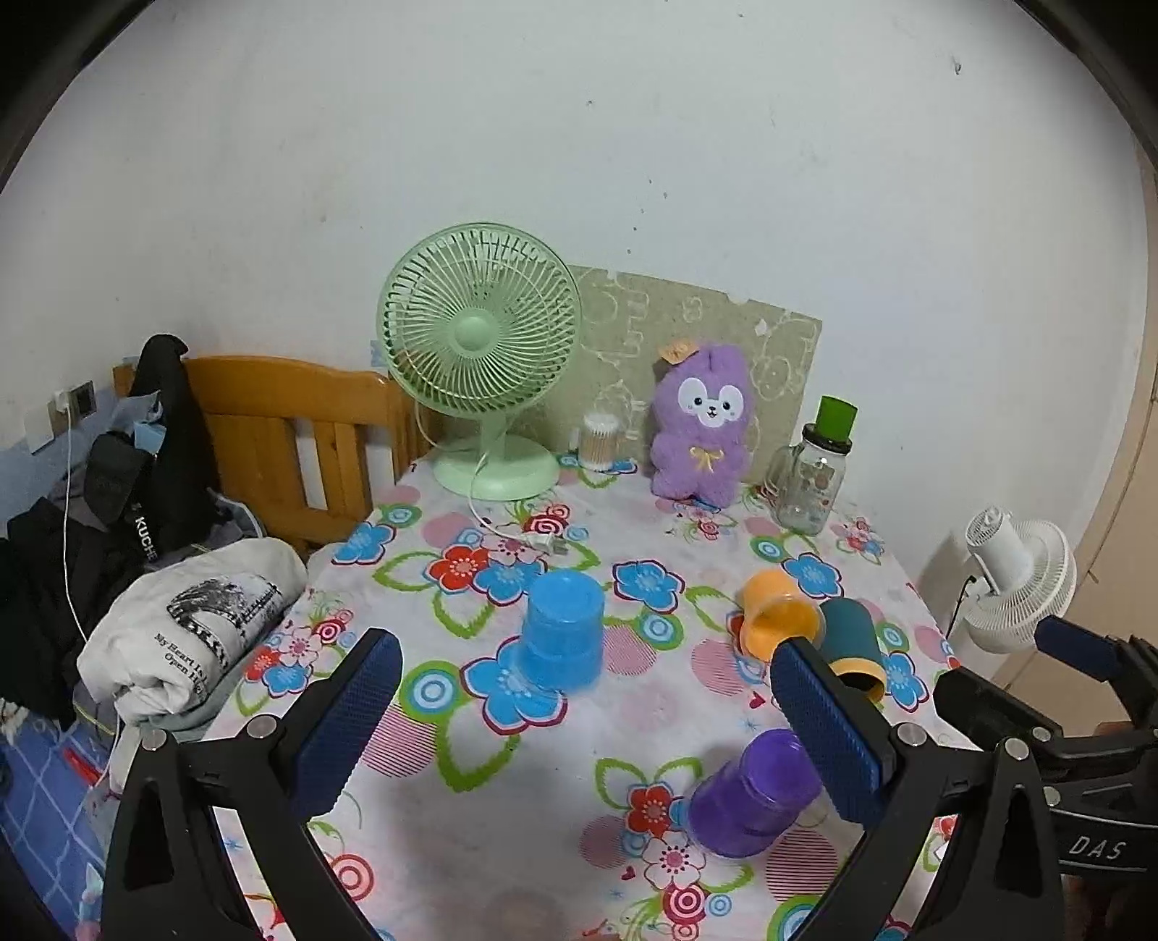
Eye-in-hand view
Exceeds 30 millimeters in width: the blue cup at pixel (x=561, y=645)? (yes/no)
yes
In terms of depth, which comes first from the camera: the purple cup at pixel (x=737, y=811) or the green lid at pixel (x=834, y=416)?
The purple cup is nearer.
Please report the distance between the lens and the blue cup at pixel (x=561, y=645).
290 millimeters, roughly.
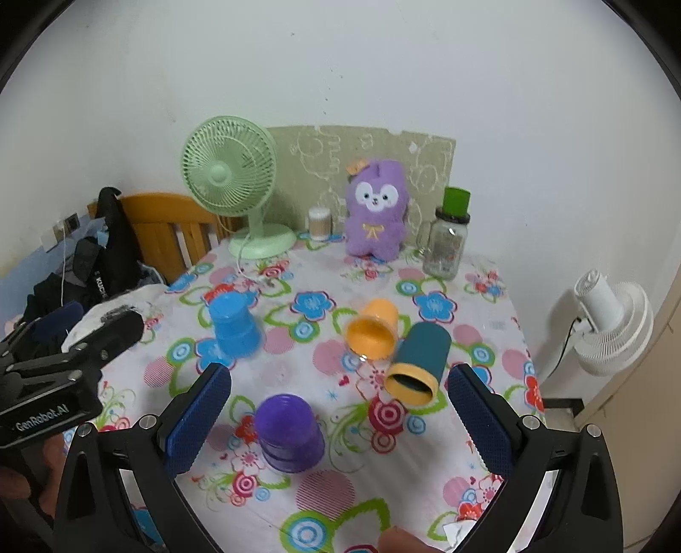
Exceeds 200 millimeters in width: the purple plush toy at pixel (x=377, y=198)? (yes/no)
no
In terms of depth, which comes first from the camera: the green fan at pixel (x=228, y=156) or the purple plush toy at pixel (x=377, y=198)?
The green fan is nearer.
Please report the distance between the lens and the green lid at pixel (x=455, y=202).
433 millimeters, roughly.
